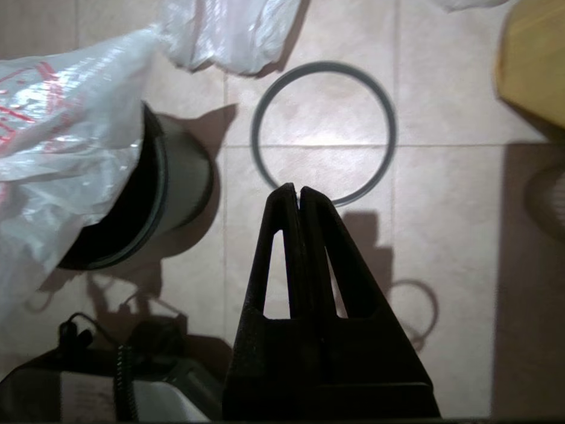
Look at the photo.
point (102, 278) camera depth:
775 millimeters
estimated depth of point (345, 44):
675 millimeters
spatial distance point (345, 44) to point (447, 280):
446 millimeters
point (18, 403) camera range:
528 millimeters
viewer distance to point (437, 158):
670 millimeters
